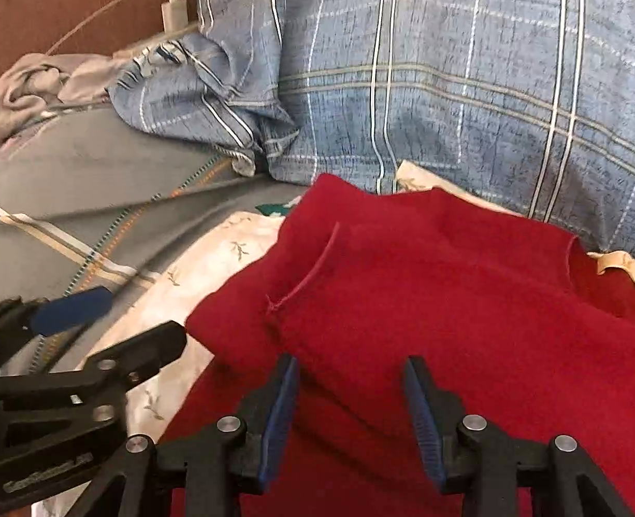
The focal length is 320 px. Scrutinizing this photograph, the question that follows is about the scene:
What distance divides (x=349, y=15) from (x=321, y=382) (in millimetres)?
296

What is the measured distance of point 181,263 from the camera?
233 millimetres

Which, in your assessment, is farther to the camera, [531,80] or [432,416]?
[531,80]

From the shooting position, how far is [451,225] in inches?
7.44

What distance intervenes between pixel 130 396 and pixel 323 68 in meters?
0.30

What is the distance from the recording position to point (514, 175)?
0.656 feet

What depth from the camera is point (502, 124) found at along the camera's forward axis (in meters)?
0.19

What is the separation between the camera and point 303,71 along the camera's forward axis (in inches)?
10.74

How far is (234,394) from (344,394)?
49mm

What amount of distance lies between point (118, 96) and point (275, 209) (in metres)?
0.22

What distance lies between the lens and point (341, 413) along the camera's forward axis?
0.363 feet

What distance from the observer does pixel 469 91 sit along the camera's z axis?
19.4 cm

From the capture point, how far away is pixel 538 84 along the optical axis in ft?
0.53

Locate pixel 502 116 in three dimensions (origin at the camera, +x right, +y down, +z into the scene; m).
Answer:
(0.130, -0.106, 0.186)

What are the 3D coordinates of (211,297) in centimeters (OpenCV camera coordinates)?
(-5.1, 1.8, 14.7)

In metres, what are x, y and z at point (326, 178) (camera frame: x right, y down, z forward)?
(0.006, -0.054, 0.210)

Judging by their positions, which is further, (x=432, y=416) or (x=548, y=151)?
(x=548, y=151)

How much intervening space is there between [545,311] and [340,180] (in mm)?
147

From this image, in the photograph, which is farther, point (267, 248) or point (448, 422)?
point (267, 248)

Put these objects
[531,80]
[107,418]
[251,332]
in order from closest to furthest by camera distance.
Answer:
[107,418] → [251,332] → [531,80]

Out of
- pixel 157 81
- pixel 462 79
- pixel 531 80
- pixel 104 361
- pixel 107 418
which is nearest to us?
pixel 107 418

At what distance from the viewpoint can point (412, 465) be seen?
93 millimetres

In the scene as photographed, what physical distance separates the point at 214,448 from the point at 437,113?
0.24 m
